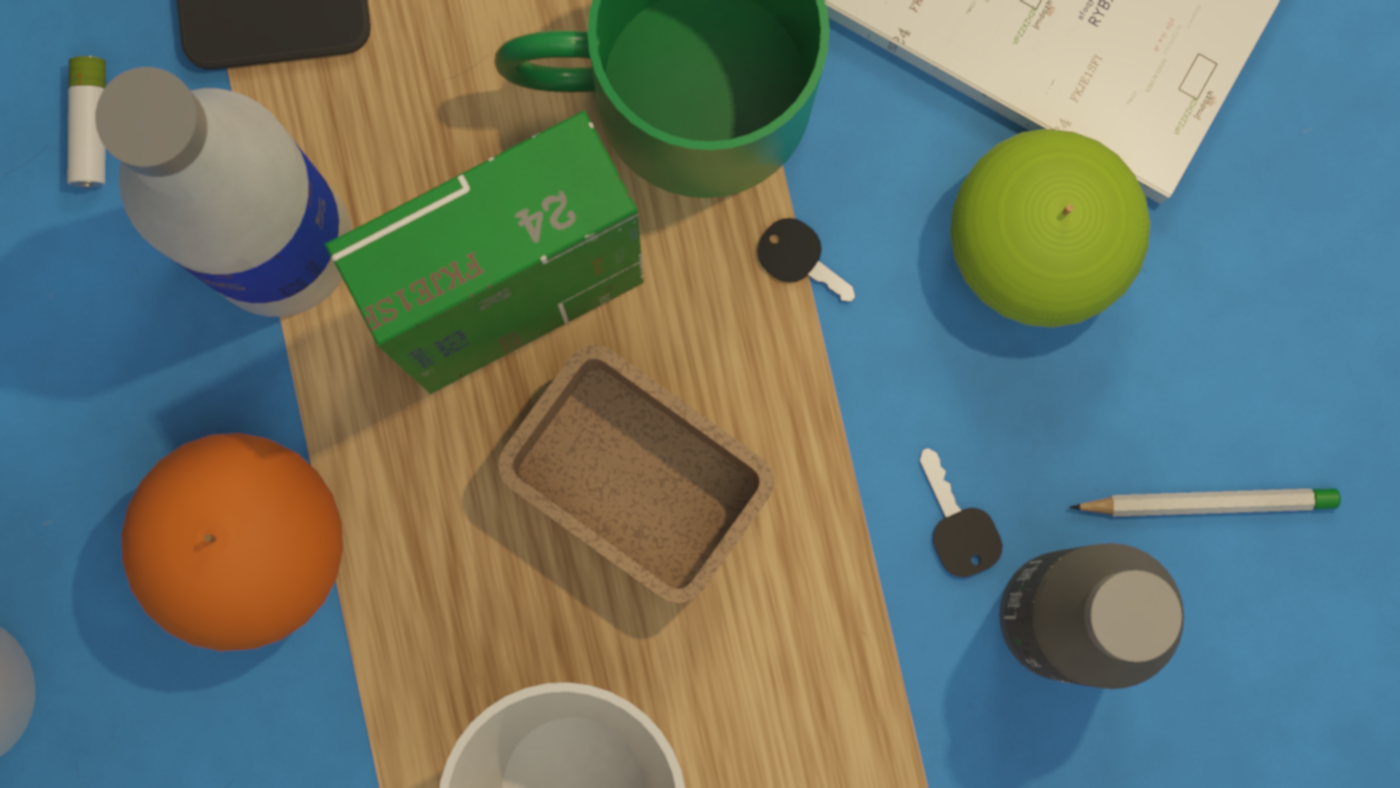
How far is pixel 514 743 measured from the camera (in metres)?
0.884

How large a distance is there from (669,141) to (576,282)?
60mm

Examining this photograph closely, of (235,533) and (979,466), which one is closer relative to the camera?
(235,533)

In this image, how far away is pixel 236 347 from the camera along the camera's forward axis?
2.988 feet

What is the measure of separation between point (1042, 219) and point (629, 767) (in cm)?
26.2

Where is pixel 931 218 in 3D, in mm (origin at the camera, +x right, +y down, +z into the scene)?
(92, -70, 919)

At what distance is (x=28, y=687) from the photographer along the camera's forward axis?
880 mm

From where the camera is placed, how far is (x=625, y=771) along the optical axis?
892 millimetres

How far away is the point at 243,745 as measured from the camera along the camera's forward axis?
0.896 m

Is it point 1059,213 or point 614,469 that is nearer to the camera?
point 1059,213

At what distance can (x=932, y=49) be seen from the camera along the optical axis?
90.8 cm

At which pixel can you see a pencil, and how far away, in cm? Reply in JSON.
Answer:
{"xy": [1215, 502], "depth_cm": 90.2}

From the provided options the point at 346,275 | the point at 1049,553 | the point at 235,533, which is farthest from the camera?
the point at 1049,553

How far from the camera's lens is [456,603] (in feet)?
2.956

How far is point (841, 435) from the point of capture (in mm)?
909

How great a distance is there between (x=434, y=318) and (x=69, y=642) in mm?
251

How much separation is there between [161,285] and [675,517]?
223mm

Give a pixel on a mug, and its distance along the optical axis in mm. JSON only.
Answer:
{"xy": [689, 84], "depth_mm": 918}

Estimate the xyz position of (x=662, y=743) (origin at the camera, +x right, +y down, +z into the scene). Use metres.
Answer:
(-0.013, 0.122, 0.803)
